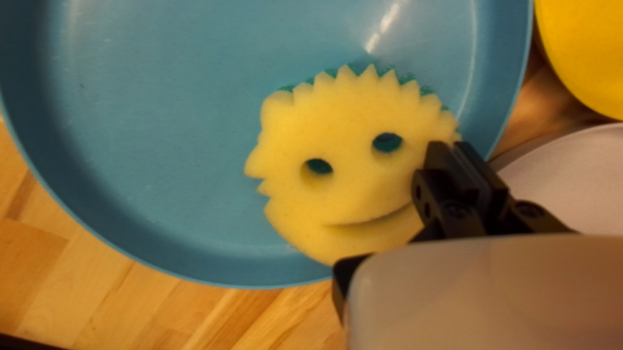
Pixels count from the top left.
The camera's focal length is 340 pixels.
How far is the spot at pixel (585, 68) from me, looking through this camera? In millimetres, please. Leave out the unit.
214
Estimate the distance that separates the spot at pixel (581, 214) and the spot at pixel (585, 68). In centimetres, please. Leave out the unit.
12.5
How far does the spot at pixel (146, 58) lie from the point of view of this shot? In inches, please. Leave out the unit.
6.6
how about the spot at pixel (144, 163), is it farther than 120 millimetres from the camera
yes
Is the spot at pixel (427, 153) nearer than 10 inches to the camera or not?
yes
